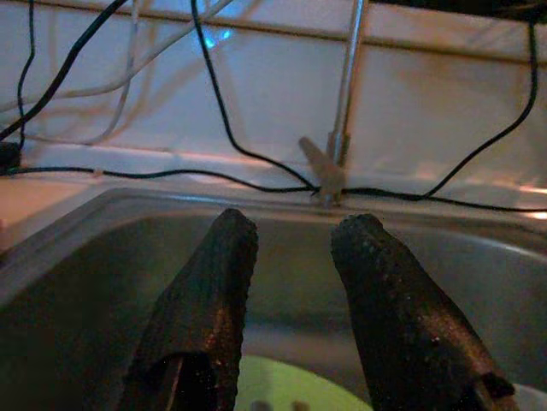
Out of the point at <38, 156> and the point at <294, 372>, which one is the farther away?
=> The point at <38, 156>.
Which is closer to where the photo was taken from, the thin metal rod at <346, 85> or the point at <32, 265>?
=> The point at <32, 265>.
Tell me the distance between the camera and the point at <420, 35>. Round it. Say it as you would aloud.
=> Forty centimetres.
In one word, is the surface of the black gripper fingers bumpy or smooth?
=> Bumpy
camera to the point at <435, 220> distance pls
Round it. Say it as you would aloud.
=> Forty-two centimetres.
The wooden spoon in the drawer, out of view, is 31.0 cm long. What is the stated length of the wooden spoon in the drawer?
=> 31.0 cm
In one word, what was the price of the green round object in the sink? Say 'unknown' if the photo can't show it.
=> Unknown
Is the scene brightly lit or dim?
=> Dim, with dark shadows
